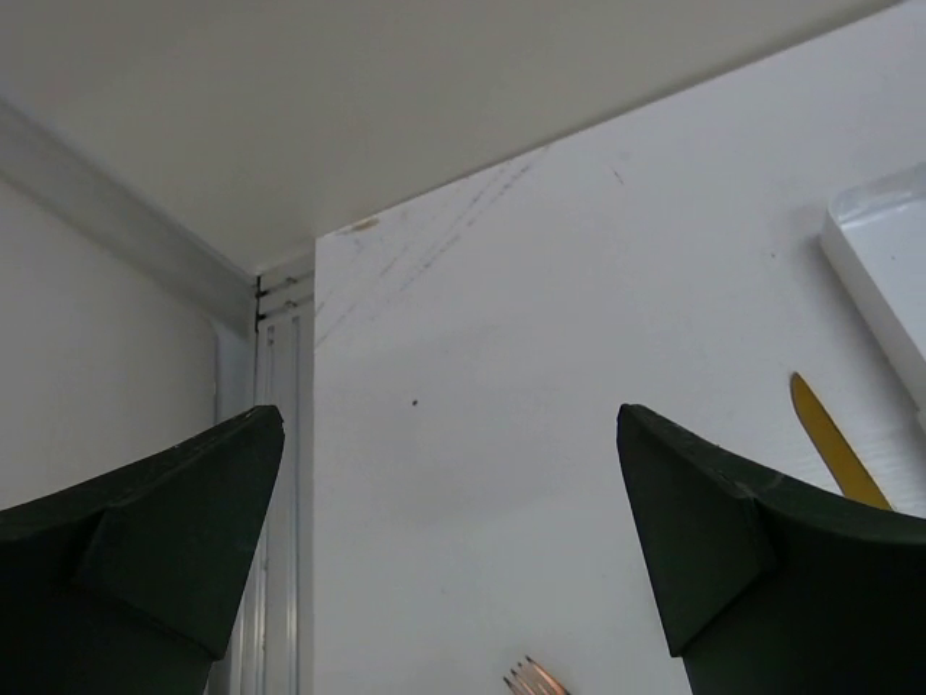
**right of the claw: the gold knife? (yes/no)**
yes

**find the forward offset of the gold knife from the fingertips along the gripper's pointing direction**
roughly 5.7 cm

